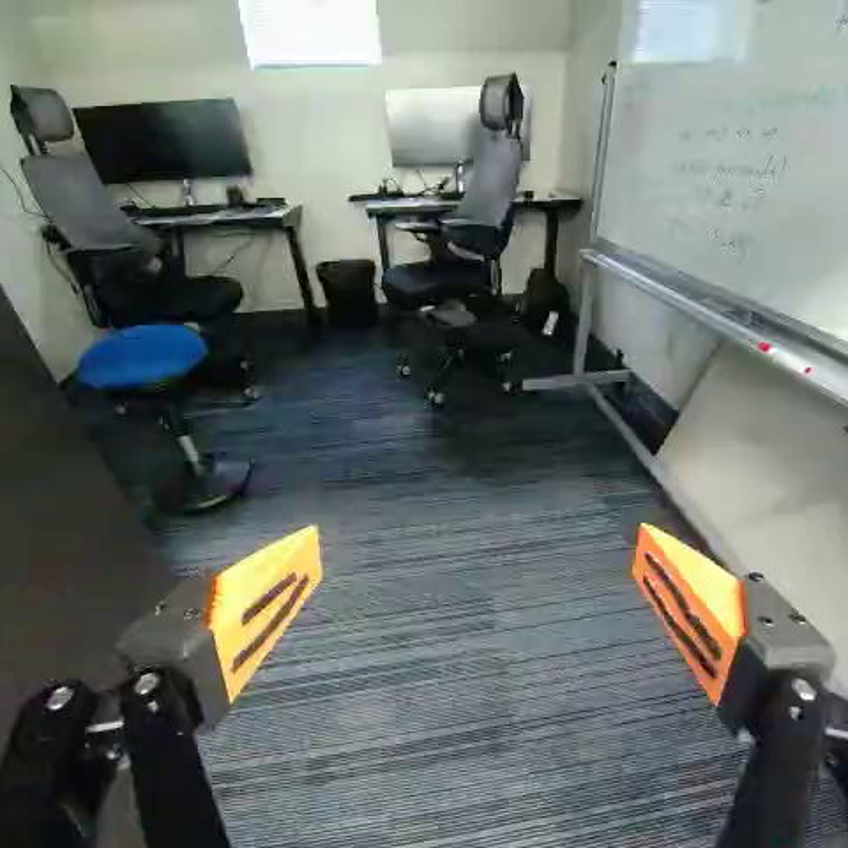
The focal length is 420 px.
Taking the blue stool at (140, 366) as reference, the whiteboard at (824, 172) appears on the right side in the photo.
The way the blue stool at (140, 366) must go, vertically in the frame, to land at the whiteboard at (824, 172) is up.
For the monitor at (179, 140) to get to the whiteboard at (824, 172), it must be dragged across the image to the right.
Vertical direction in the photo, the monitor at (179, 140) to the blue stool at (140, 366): down.
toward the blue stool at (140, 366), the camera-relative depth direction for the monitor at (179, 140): closer
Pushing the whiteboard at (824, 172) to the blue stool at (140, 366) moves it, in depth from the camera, farther
